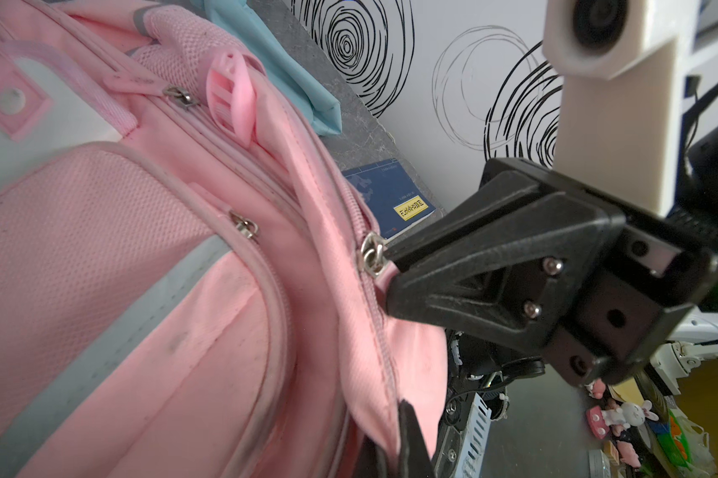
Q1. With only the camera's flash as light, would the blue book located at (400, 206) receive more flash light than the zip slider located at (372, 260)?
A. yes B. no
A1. B. no

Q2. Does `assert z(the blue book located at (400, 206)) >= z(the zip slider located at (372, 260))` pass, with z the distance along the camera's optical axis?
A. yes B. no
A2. A. yes

